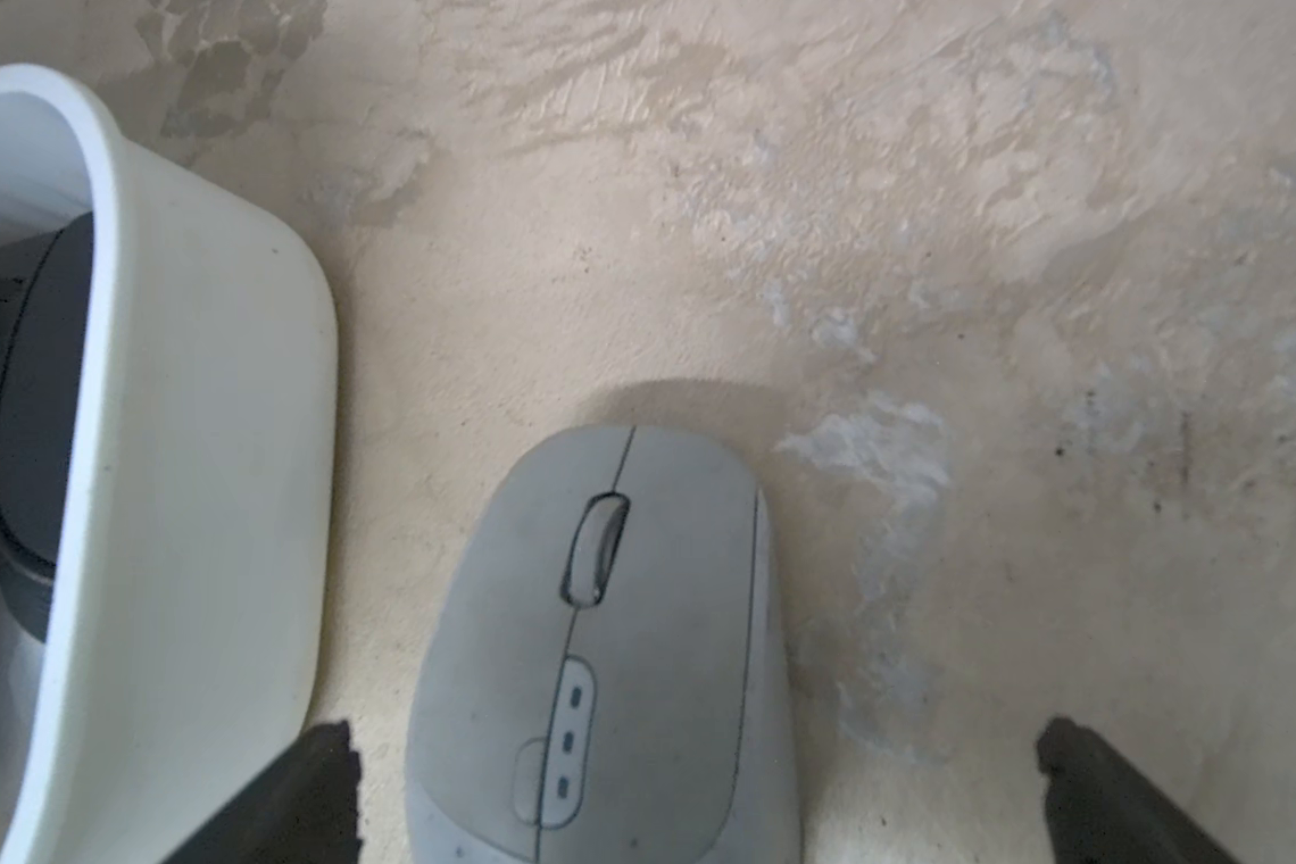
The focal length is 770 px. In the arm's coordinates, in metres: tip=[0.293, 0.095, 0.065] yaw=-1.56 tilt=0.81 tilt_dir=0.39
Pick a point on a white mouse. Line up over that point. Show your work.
White mouse: pixel (600, 729)
Where the gripper would land: (767, 736)
Gap right in the image ≈ -0.024 m
Gap up in the image ≈ 0.000 m
Image right, in the arm's axes = (cos(yaw), sin(yaw)) = (cos(-1.56), sin(-1.56)) = (0.011, -1.000)
Image up, in the arm's axes = (-sin(yaw), cos(yaw)) = (1.000, 0.011)
Move = gap right × image right + gap up × image up = -0.024 × (0.011, -1.000) + 0.000 × (1.000, 0.011) = (0.000, 0.024) m
New position = tip + move = (0.293, 0.095) + (0.000, 0.024) = (0.293, 0.119) m
Length of the move = √(0.000² + 0.024²) = 0.024 m
Lined up before the move (within 0.02 m)? 0.024 ≥ 0.02, so no
